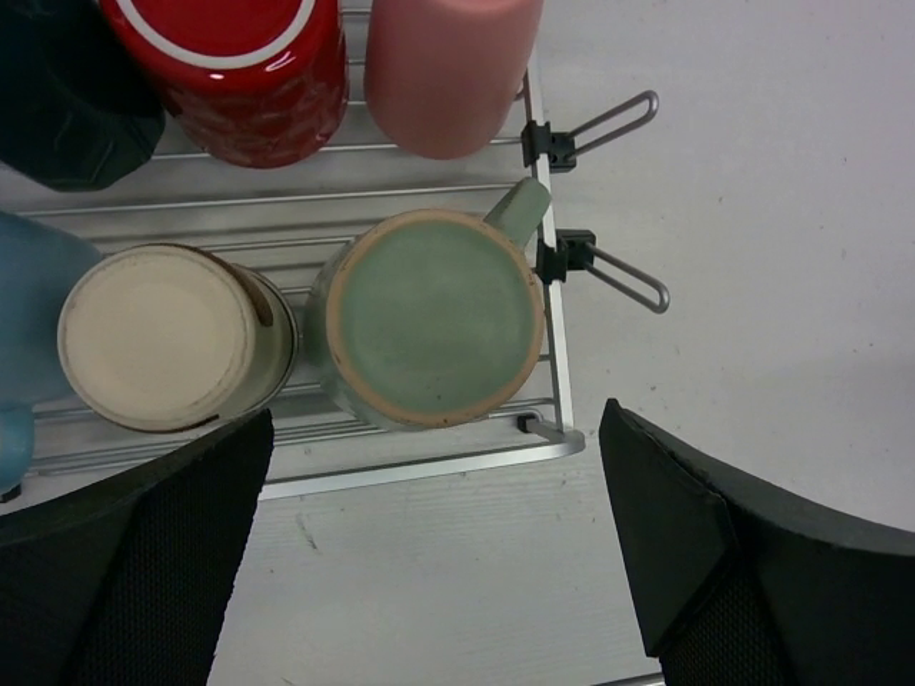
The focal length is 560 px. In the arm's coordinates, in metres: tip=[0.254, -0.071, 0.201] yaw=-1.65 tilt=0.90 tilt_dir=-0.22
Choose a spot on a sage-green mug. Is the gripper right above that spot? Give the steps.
Sage-green mug: pixel (423, 313)
Spot straight below the gripper: (422, 427)
Gap right in the picture ≈ 0.000 m
Gap up in the picture ≈ 0.036 m
Picture right, in the arm's axes = (cos(yaw), sin(yaw)) = (cos(-1.65), sin(-1.65)) = (-0.079, -0.997)
Picture up, in the arm's axes = (-sin(yaw), cos(yaw)) = (0.997, -0.079)
Move = gap right · picture right + gap up · picture up = 0.000 · (-0.079, -0.997) + 0.036 · (0.997, -0.079) = (0.036, -0.003) m
Target = tip + move = (0.254, -0.071) + (0.036, -0.003) = (0.290, -0.074) m
Distance to move = √(0.036² + (-0.003)²) = 0.036 m
Lined up (within 0.02 m)? 0.036 ≥ 0.02, so no
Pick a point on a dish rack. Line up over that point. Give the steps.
Dish rack: pixel (278, 222)
Spot straight below the gripper: (422, 427)
Gap right in the picture ≈ -0.068 m
Gap up in the picture ≈ 0.104 m
Picture right, in the arm's axes = (cos(yaw), sin(yaw)) = (cos(-1.65), sin(-1.65)) = (-0.079, -0.997)
Picture up, in the arm's axes = (-sin(yaw), cos(yaw)) = (0.997, -0.079)
Move = gap right · picture right + gap up · picture up = -0.068 · (-0.079, -0.997) + 0.104 · (0.997, -0.079) = (0.109, 0.060) m
Target = tip + move = (0.254, -0.071) + (0.109, 0.060) = (0.363, -0.011) m
Distance to move = √(0.109² + 0.060²) = 0.124 m
Lined up before the move (within 0.02 m)? 0.124 ≥ 0.02, so no
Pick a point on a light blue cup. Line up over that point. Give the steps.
Light blue cup: pixel (43, 260)
Spot straight below the gripper: (422, 427)
Gap right in the picture ≈ -0.137 m
Gap up in the picture ≈ 0.058 m
Picture right, in the arm's axes = (cos(yaw), sin(yaw)) = (cos(-1.65), sin(-1.65)) = (-0.079, -0.997)
Picture up, in the arm's axes = (-sin(yaw), cos(yaw)) = (0.997, -0.079)
Move = gap right · picture right + gap up · picture up = -0.137 · (-0.079, -0.997) + 0.058 · (0.997, -0.079) = (0.069, 0.132) m
Target = tip + move = (0.254, -0.071) + (0.069, 0.132) = (0.323, 0.061) m
Distance to move = √(0.069² + 0.132²) = 0.149 m
Lined up before the move (within 0.02 m)? 0.149 ≥ 0.02, so no
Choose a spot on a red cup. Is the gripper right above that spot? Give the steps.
Red cup: pixel (249, 75)
Spot straight below the gripper: (422, 427)
Gap right in the picture ≈ -0.060 m
Gap up in the picture ≈ 0.122 m
Picture right, in the arm's axes = (cos(yaw), sin(yaw)) = (cos(-1.65), sin(-1.65)) = (-0.079, -0.997)
Picture up, in the arm's axes = (-sin(yaw), cos(yaw)) = (0.997, -0.079)
Move = gap right · picture right + gap up · picture up = -0.060 · (-0.079, -0.997) + 0.122 · (0.997, -0.079) = (0.126, 0.050) m
Target = tip + move = (0.254, -0.071) + (0.126, 0.050) = (0.380, -0.021) m
Distance to move = √(0.126² + 0.050²) = 0.136 m
Lined up (within 0.02 m)? 0.136 ≥ 0.02, so no
